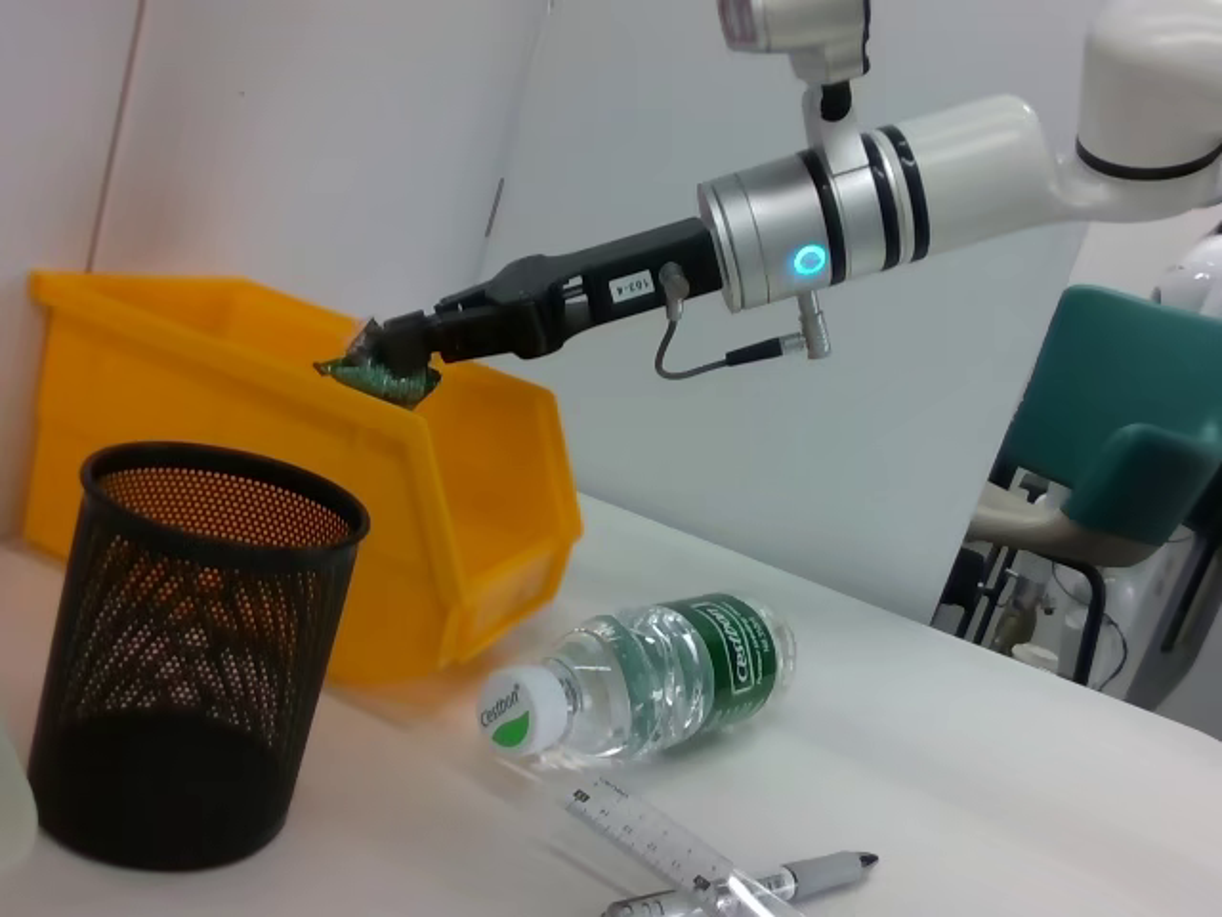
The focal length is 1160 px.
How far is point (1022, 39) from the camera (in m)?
0.759
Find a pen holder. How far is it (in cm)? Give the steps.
Pixel: (184, 671)
Opposite edges: (156, 869), (235, 450)
Apparent size = sqrt((235 - 156)^2 + (869 - 450)^2) = 426 px
Actual size: about 13.0 cm
Distance from the camera = focal length * actual size / apparent size = 1160 * 13.0 / 426 = 35.4 cm
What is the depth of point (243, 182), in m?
0.586
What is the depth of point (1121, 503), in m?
1.365
